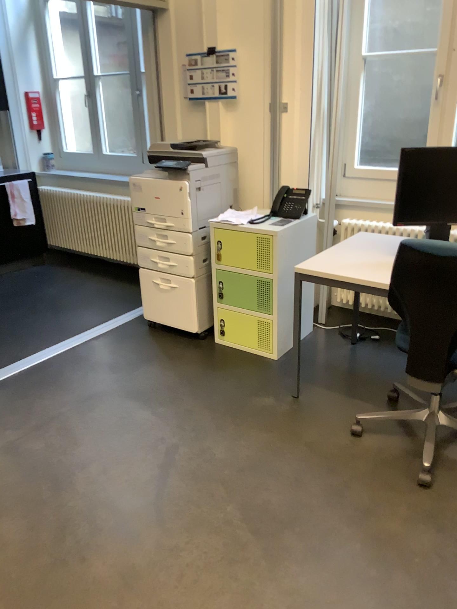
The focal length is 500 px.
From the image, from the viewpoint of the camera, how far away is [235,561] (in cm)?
173

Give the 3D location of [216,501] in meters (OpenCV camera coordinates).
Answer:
(-0.04, 0.81, 2.00)

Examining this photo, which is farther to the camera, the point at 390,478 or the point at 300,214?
the point at 300,214

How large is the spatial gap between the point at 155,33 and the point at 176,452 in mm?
2898

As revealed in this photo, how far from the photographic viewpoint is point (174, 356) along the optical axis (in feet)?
10.4

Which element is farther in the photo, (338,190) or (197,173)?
(338,190)

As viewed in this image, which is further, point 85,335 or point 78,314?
point 78,314

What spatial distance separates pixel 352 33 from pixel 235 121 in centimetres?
93

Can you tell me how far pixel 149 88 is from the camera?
371cm

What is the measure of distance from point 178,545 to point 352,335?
196 centimetres

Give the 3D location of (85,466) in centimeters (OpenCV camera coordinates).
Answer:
(-62, 74, 221)

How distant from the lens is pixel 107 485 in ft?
6.88

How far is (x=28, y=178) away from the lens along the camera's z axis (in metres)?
4.78

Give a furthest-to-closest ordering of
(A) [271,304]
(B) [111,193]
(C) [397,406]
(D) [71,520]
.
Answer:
(B) [111,193]
(A) [271,304]
(C) [397,406]
(D) [71,520]

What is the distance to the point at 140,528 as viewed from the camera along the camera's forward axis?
6.16 ft

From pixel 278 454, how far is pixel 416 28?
2618 millimetres

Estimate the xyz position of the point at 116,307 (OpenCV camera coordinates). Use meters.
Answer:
(-0.86, 0.07, 3.93)

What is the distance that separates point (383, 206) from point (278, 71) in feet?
3.68

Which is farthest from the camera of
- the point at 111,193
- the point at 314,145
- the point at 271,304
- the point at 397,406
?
the point at 111,193

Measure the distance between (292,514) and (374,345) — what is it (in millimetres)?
1590

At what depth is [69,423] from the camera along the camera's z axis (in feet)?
8.25

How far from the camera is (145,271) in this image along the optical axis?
3.38 m

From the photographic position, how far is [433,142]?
3.15 metres
